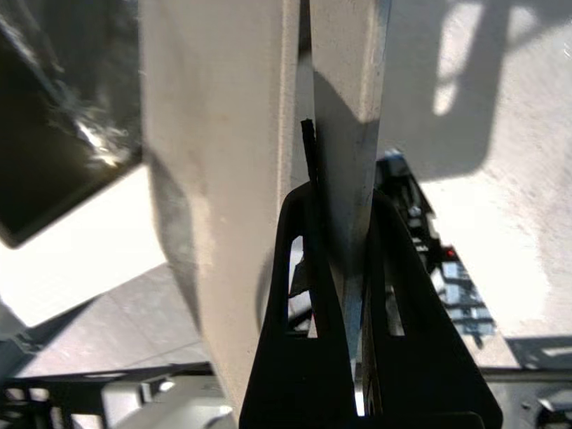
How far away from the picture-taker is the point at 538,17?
0.320 metres

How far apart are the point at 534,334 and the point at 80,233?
46.8 centimetres

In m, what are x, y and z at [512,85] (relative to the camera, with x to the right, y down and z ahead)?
(0.175, -0.100, 0.342)

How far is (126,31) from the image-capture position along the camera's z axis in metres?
0.643

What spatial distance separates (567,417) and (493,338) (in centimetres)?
8.1

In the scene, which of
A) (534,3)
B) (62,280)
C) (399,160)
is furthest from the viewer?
(62,280)

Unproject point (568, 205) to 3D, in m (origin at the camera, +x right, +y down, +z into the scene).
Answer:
(0.216, -0.007, 0.337)

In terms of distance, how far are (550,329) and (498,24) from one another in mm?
246

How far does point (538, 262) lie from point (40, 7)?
75.2 cm

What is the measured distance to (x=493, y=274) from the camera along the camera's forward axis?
37.2 cm

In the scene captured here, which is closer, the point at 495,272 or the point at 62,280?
the point at 495,272

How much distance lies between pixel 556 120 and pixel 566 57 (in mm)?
46

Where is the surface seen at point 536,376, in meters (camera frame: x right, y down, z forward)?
(0.212, 0.138, 0.372)

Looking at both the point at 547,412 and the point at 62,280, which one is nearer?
the point at 547,412

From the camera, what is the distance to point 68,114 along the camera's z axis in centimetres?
74.2

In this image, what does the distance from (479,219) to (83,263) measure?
43.2cm

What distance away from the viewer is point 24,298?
610 millimetres

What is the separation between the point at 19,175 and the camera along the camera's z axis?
0.679 meters

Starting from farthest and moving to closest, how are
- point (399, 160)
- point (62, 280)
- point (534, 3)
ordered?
point (62, 280) > point (399, 160) > point (534, 3)

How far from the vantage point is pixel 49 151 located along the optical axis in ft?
2.380

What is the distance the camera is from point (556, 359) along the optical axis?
1.202 feet

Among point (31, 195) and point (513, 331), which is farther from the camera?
point (31, 195)

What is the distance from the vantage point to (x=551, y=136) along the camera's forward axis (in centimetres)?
33.5
